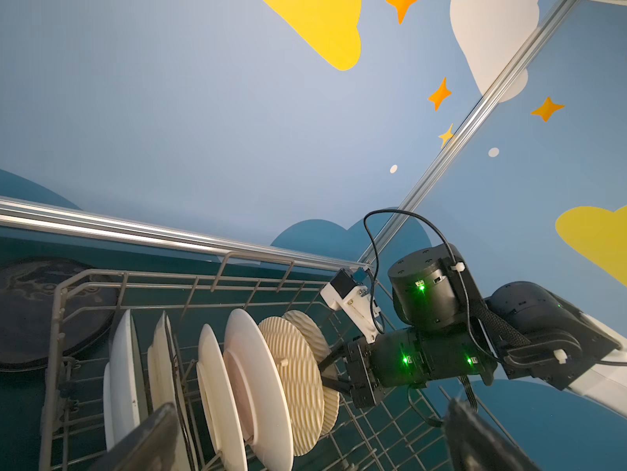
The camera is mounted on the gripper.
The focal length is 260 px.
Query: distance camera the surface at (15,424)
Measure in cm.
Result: The camera is 27.3 cm from the surface at (15,424).
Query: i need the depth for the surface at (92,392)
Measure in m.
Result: It's 0.328 m away.
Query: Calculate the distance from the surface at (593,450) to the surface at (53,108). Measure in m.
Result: I get 1.152 m.
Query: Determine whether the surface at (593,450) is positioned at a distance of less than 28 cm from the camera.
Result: No.
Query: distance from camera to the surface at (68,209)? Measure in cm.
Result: Approximately 42.9 cm.
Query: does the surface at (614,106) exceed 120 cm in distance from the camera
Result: No.
